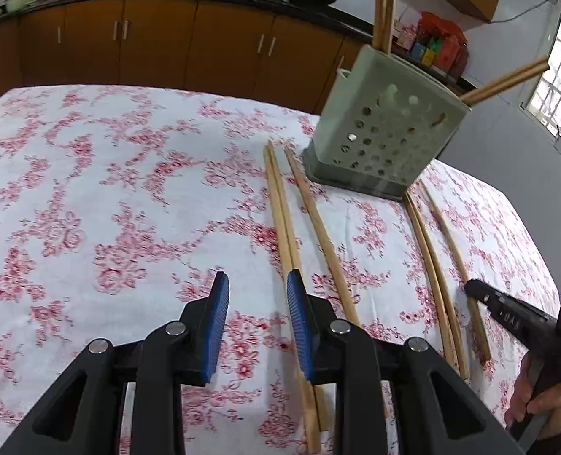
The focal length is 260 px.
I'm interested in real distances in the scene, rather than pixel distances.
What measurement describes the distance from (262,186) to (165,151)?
0.098 metres

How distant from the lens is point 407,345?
7.2cm

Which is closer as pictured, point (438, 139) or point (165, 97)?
point (438, 139)

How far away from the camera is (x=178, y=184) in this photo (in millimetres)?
201

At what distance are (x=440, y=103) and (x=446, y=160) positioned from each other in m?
2.005

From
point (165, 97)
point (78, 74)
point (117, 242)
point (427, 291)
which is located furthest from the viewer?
point (78, 74)

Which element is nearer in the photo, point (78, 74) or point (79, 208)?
point (79, 208)

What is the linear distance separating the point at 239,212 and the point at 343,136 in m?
0.116

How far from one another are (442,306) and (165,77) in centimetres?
146.7

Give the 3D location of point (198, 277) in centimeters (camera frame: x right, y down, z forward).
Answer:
(-5.2, 3.2, 15.8)

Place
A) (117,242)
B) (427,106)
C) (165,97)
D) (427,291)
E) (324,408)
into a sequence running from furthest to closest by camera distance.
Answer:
(165,97), (427,291), (427,106), (117,242), (324,408)

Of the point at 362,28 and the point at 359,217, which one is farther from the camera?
the point at 362,28

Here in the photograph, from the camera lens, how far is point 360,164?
9.81 inches

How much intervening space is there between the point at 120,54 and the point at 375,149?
4.611ft

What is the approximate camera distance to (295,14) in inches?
37.57

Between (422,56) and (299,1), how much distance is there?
1051 millimetres

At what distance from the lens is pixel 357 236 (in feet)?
0.753

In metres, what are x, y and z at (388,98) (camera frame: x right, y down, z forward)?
(0.094, -0.108, 0.188)

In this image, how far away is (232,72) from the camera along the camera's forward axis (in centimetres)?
116.7

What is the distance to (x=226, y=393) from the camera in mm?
119

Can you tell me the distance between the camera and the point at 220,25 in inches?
37.38

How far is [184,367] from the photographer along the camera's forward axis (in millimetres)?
66

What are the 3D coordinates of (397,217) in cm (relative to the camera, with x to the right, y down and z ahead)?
(13.2, -1.0, 27.3)
